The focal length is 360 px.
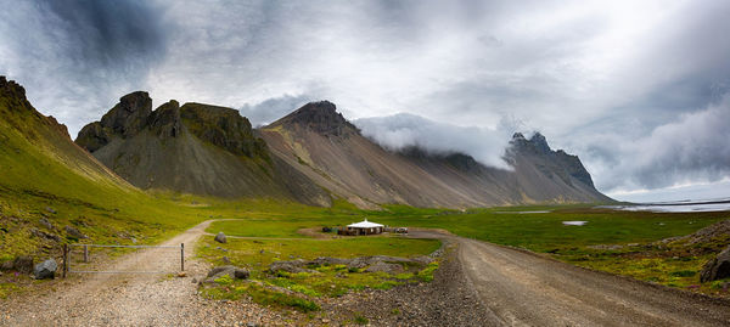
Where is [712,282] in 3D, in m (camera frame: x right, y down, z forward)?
(23.82, 8.18, 24.89)

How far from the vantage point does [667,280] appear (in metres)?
28.4

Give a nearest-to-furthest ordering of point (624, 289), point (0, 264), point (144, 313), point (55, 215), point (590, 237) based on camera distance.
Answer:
1. point (144, 313)
2. point (0, 264)
3. point (624, 289)
4. point (55, 215)
5. point (590, 237)

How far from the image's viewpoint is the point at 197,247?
1777 inches

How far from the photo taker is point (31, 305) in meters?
16.9

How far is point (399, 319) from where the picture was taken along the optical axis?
63.1 ft

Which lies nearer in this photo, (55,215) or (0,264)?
(0,264)

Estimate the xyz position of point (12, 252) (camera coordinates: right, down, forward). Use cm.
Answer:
(-2447, 617, 2522)

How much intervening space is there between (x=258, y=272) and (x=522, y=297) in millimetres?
20537

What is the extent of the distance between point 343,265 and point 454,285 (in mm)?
13363

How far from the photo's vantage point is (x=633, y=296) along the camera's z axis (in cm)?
2381

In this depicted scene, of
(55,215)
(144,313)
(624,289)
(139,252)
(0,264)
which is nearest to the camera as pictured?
(144,313)

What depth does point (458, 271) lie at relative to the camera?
3519 cm

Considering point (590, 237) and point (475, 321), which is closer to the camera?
point (475, 321)

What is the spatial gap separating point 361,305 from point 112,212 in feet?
229

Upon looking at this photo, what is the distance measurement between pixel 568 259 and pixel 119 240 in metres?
55.3

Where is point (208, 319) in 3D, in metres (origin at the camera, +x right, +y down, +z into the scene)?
(-7.08, 7.05, 16.44)

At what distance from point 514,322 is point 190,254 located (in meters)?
32.7

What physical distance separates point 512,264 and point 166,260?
35.0 meters

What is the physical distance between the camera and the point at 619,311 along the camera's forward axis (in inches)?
788

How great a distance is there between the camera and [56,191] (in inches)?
2655

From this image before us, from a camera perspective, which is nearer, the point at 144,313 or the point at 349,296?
the point at 144,313

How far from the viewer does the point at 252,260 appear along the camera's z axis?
39625mm
